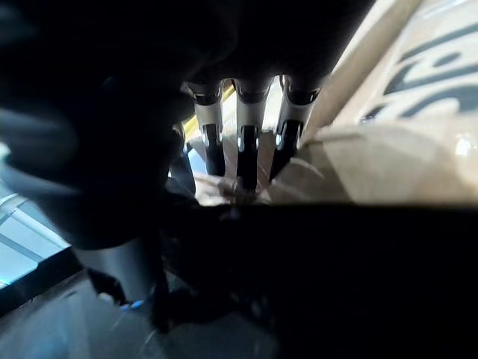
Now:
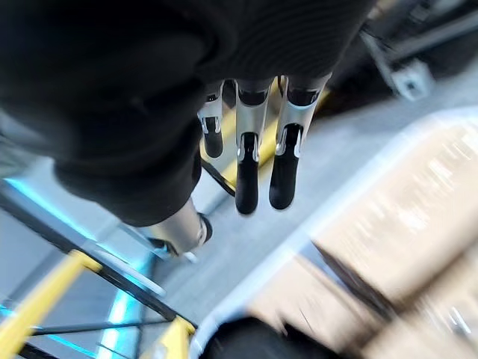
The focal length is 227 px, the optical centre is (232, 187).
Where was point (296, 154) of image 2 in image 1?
moved
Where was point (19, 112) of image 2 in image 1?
on the gripper
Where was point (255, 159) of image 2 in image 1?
moved
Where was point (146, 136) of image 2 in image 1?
on the gripper
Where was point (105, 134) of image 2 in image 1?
on the gripper
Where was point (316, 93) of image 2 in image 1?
on the gripper
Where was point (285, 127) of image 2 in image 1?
on the gripper
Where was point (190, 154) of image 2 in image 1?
on the gripper
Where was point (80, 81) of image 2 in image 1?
on the gripper
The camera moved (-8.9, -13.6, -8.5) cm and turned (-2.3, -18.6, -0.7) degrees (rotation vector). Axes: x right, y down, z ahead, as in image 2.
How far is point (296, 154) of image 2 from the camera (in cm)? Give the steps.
Match in image 1: it moved, so can't triangulate
Depth by eye ≈ 12.3 cm
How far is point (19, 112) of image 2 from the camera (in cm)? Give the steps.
Match in image 1: it moves with the camera, so can't triangulate
Depth by eye ≈ 4.7 cm
